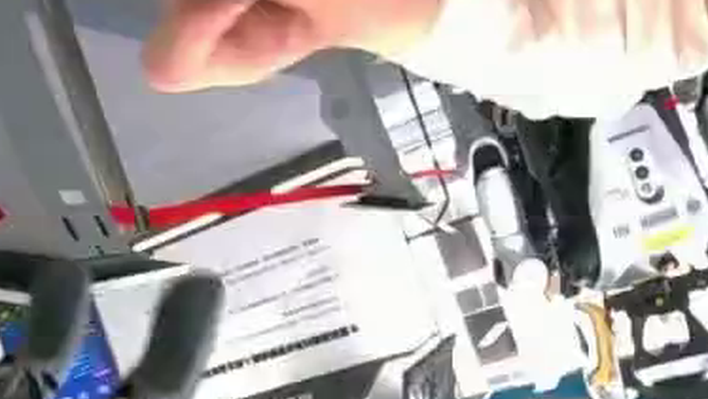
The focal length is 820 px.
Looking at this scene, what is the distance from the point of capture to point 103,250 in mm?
1457

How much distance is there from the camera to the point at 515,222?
6.476ft

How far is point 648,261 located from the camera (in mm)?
1944

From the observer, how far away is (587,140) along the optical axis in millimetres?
1940

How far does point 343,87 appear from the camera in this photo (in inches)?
142.14

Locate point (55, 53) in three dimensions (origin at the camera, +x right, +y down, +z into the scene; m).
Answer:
(-0.705, -0.346, 1.889)

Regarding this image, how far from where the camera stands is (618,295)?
201.9cm

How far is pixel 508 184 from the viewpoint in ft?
6.515

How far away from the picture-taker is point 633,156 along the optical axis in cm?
194.2

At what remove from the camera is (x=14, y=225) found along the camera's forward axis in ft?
4.623

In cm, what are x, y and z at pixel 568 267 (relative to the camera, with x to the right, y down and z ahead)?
(49.0, 16.4, 200.3)
